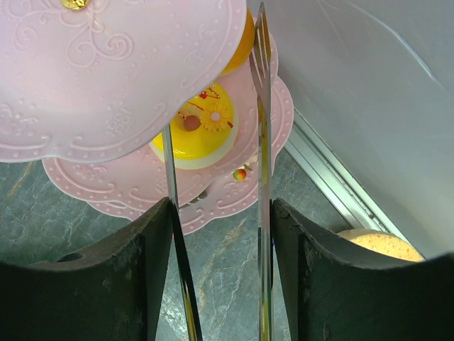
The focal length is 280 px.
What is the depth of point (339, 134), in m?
0.298
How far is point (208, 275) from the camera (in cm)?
31.2
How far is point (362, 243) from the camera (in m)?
0.266
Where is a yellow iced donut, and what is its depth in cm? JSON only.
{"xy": [203, 128], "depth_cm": 19.1}
